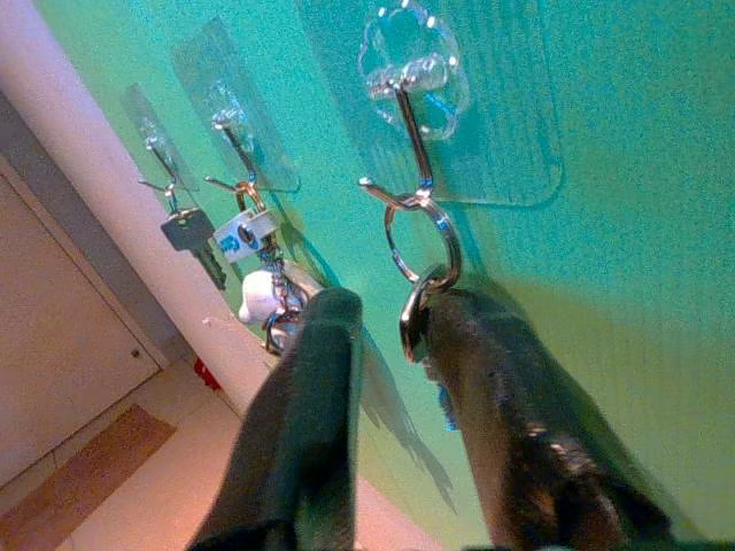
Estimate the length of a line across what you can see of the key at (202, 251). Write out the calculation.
Real span ≈ 5.4 cm
Edge pixels: (177, 211), (224, 286)
Span in the image = √((224 - 177)² + (286 - 211)²) = 89 px
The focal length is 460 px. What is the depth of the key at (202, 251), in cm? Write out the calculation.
Distance from the camera = focal length · real span / span in the image = 460 · 5.4 / 89 = 27.9 cm
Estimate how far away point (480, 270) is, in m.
0.111
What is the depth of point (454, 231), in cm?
10.5
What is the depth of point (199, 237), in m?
0.261
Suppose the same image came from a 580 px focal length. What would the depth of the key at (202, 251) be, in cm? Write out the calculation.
Distance from the camera = focal length · real span / span in the image = 580 · 5.4 / 89 = 35.2 cm
